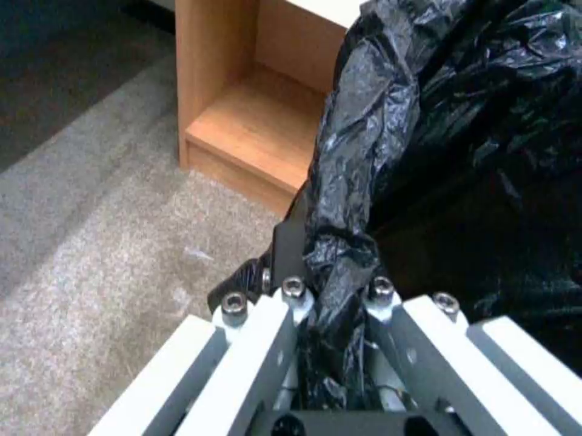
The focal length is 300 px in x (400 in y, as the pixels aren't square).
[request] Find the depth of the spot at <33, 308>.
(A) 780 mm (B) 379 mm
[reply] B
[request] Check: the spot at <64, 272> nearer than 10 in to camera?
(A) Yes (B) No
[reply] B
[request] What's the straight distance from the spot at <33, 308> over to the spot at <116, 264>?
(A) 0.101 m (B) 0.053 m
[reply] A
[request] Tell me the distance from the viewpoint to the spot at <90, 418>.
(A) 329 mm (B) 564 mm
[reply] A
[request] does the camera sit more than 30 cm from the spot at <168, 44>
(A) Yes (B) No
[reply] A
